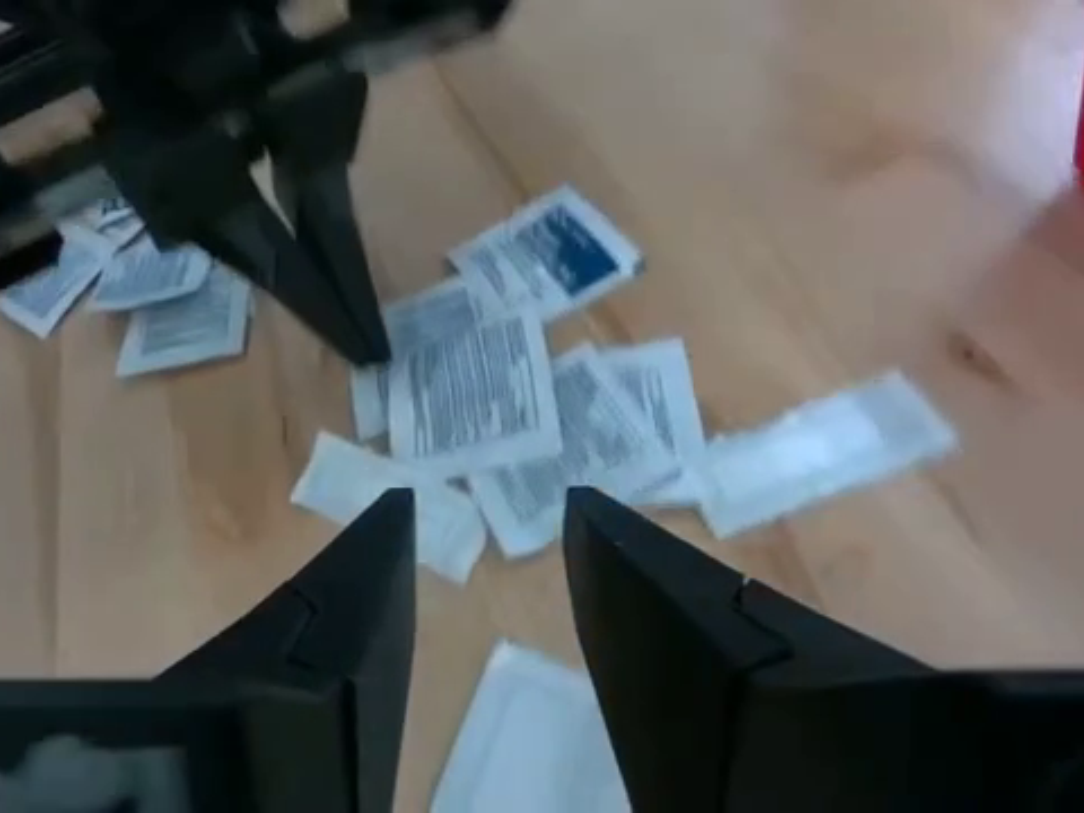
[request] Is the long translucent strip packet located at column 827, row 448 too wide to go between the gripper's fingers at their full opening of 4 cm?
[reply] No
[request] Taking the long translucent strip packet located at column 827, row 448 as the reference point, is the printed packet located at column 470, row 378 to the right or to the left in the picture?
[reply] left
